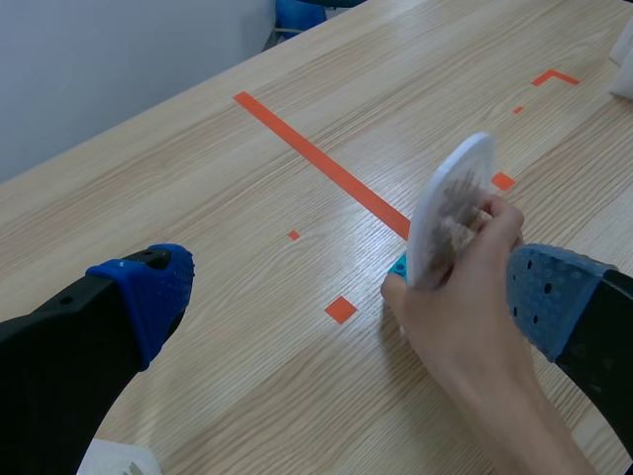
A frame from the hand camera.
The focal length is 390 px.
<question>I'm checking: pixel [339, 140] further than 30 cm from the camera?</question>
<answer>yes</answer>
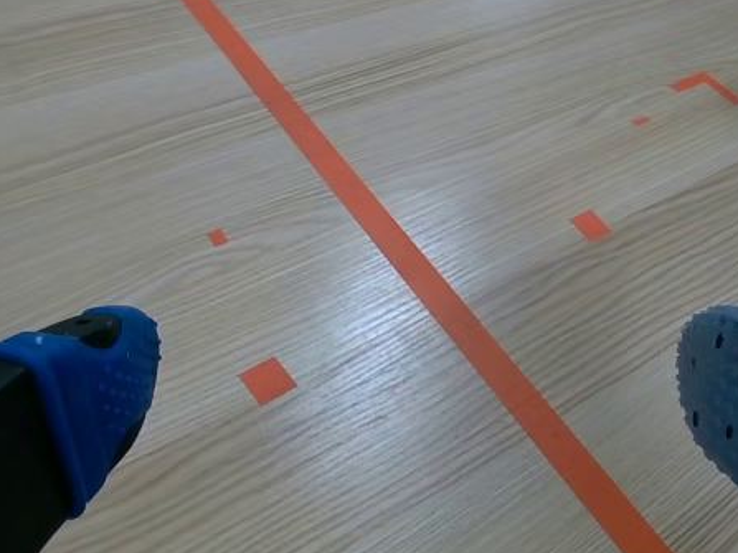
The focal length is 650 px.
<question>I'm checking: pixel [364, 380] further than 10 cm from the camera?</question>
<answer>yes</answer>
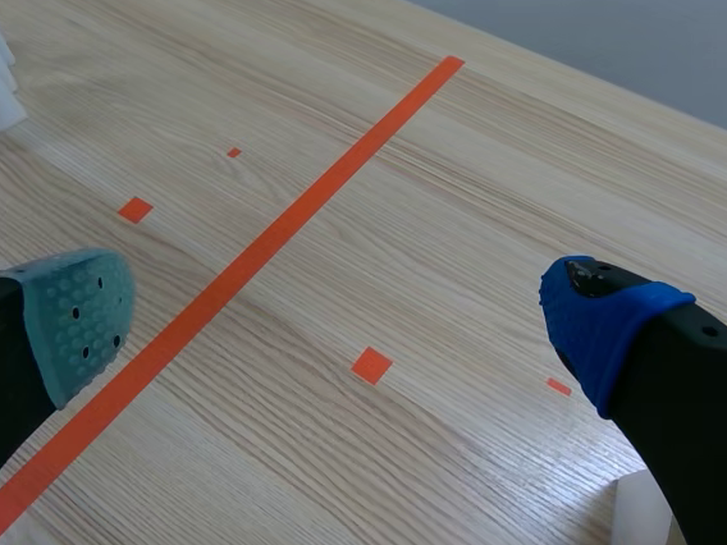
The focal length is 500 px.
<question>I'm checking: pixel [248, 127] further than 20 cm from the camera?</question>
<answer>yes</answer>
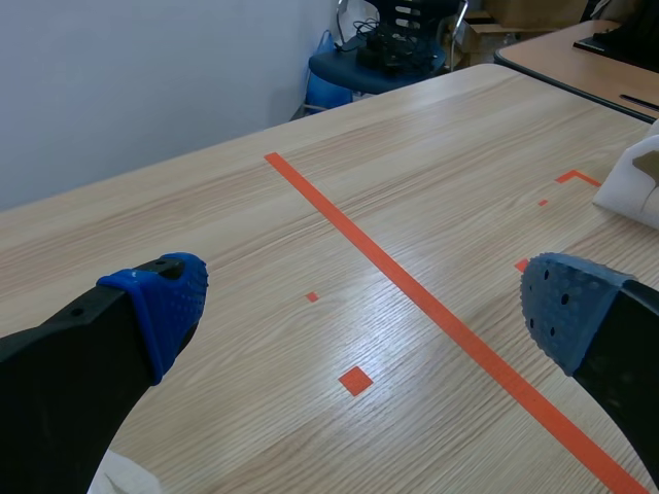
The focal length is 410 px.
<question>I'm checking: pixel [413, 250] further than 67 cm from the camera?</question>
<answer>no</answer>
